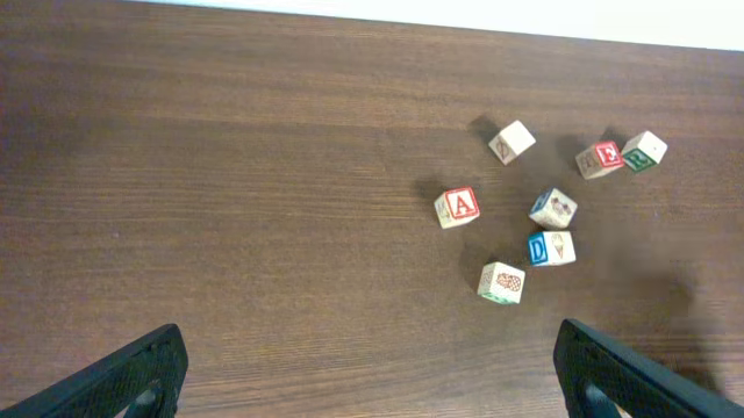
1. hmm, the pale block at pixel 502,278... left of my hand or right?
right
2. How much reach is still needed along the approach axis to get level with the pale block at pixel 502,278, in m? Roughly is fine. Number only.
0.22
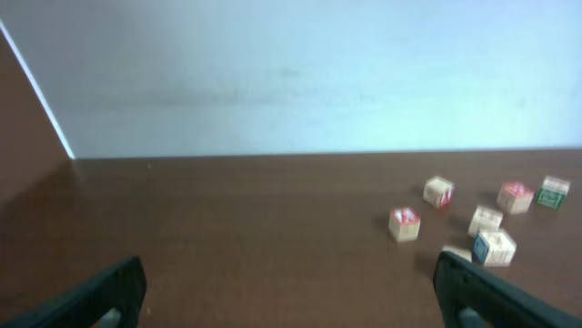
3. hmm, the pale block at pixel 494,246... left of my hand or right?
right
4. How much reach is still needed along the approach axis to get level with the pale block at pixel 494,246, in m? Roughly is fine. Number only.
0.20
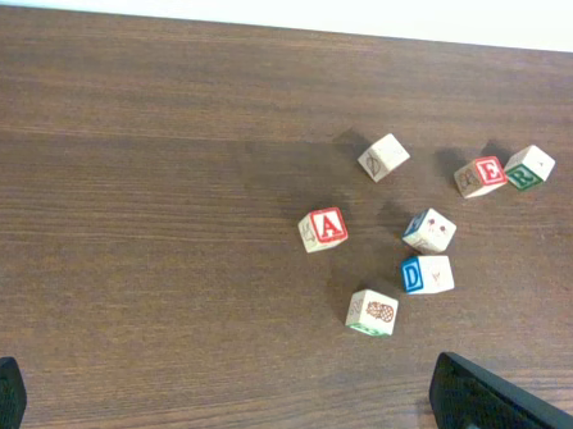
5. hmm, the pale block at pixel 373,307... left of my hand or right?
right
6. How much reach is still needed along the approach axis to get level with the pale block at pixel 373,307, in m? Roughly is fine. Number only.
0.22
